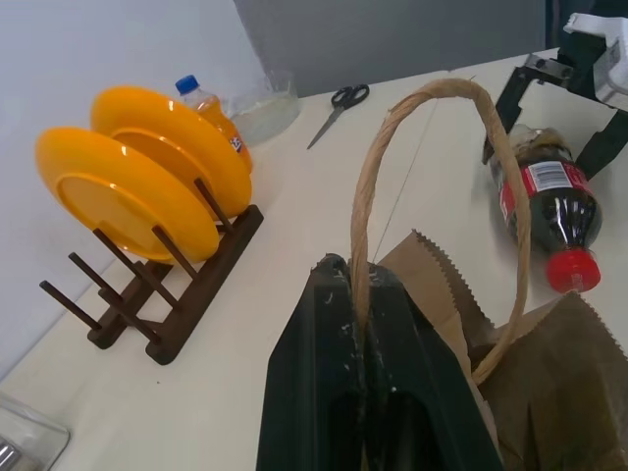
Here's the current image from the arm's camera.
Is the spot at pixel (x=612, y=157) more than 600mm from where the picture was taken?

No

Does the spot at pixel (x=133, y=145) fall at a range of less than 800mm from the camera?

Yes

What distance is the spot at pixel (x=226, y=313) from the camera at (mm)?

384mm

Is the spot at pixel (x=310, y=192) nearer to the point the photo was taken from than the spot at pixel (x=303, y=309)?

No

